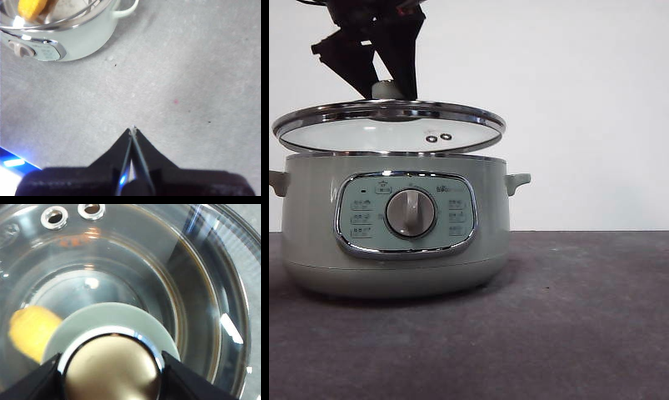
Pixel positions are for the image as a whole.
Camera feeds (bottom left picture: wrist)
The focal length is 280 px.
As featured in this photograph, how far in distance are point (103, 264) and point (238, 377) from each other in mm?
155

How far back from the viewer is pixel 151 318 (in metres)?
0.130

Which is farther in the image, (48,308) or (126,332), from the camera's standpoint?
(48,308)

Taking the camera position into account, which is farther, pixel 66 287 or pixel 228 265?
pixel 66 287

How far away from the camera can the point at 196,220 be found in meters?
0.200

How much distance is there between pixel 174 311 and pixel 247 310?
0.066m

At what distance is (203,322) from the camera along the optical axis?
229mm

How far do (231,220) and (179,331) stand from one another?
0.334ft

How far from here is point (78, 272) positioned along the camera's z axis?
0.275 m

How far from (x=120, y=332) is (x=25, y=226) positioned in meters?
0.125

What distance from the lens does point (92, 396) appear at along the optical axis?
0.104 meters

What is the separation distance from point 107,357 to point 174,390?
0.029 metres

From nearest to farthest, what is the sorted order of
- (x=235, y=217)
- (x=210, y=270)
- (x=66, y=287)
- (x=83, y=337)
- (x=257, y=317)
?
(x=83, y=337) < (x=235, y=217) < (x=210, y=270) < (x=66, y=287) < (x=257, y=317)

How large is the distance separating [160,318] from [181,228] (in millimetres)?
99

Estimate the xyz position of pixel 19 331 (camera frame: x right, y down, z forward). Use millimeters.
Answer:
(-95, 26, 232)

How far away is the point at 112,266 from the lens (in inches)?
10.85

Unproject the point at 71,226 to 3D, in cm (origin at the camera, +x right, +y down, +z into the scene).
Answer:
(-4.5, -5.8, 21.2)

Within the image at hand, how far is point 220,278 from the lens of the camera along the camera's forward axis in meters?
0.213

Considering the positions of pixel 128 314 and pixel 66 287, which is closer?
pixel 128 314

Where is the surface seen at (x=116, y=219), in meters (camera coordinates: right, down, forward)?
(-0.011, -0.063, 0.213)

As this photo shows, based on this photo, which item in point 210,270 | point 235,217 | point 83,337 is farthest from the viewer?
point 210,270

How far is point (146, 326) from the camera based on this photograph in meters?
0.126

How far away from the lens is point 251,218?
38.4 centimetres
